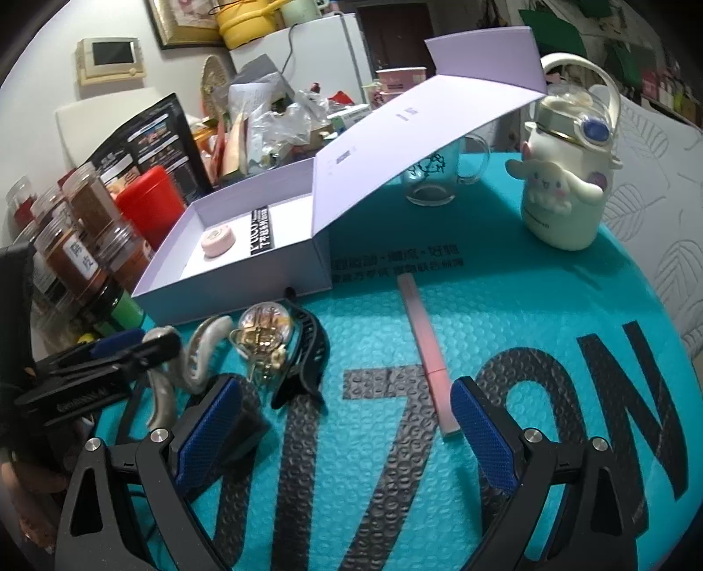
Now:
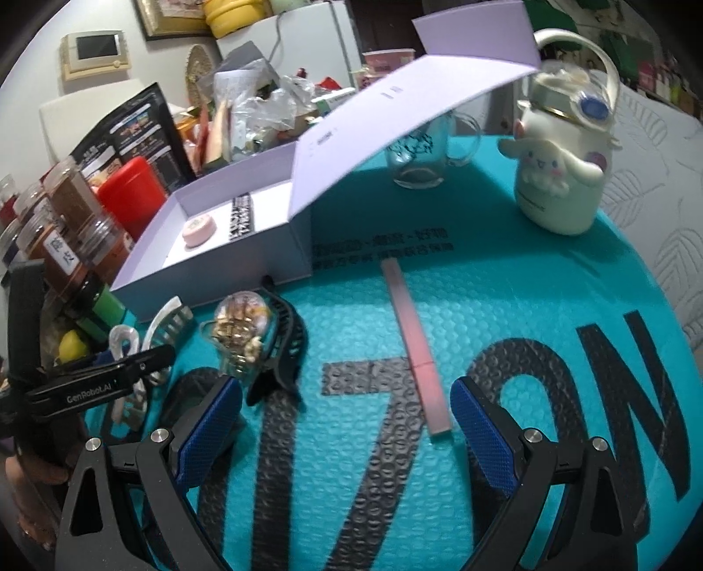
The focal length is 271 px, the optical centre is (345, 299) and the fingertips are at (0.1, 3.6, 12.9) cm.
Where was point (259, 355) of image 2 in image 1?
[284, 361]
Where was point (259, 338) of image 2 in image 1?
[284, 346]
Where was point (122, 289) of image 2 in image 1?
[143, 296]
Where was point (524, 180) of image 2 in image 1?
[530, 200]
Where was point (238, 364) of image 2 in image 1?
[264, 371]
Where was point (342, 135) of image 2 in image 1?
[360, 154]
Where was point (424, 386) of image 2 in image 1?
[437, 391]
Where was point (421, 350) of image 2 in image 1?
[434, 358]
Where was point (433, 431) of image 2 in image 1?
[446, 431]
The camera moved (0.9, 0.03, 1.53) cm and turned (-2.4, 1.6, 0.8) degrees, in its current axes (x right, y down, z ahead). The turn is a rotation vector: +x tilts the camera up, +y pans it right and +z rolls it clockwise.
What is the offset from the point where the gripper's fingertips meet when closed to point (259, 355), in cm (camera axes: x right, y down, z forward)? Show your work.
Same point in image 1: (284, 361)
Lens distortion: too large to triangulate
Depth by eye ≈ 16.9 cm
Right of the camera ≈ -5.7 cm
Down from the camera ≈ 3.6 cm
From the fingertips = (right, down, depth) - fingertips = (-5.7, 3.6, 16.9) - (0.1, 3.6, 12.9) = (-5.8, 0.0, 4.0) cm
Between the fingers? no
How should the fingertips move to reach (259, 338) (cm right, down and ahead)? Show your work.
Same point in image 1: (284, 346)
Lens distortion: too large to triangulate
Depth by eye ≈ 17.8 cm
Right of the camera ≈ -5.9 cm
Down from the camera ≈ 2.7 cm
From the fingertips = (right, down, depth) - fingertips = (-5.9, 2.7, 17.8) - (0.1, 3.6, 12.9) = (-6.0, -0.9, 4.9) cm
Between the fingers? no
